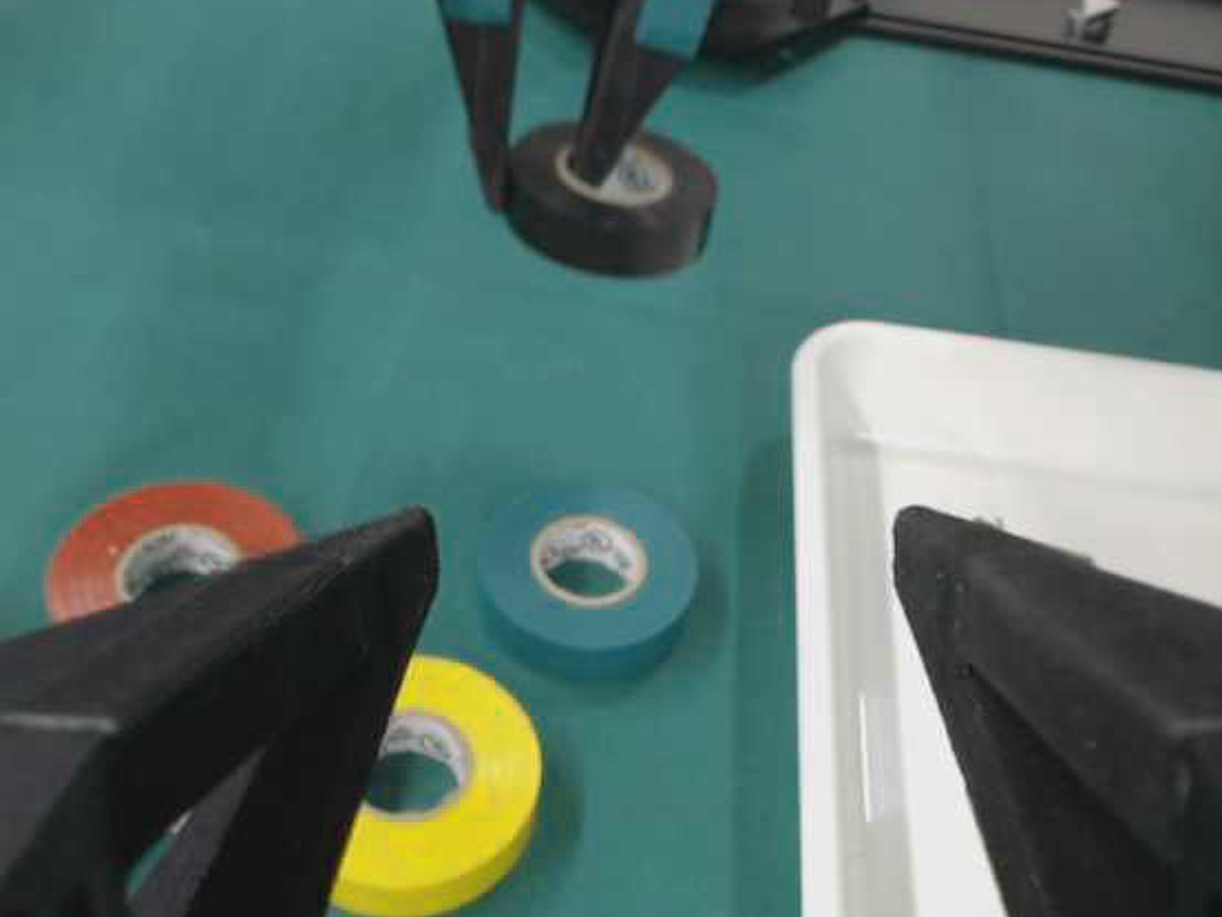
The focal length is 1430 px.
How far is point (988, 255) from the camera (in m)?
0.63
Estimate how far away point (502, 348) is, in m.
0.54
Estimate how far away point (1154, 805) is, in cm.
9.0
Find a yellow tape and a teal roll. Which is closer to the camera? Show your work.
Yellow tape: pixel (420, 865), depth: about 37.3 cm
Teal roll: pixel (586, 568), depth: about 47.2 cm
Depths: 37.3 < 47.2
Closer to the camera: yellow tape
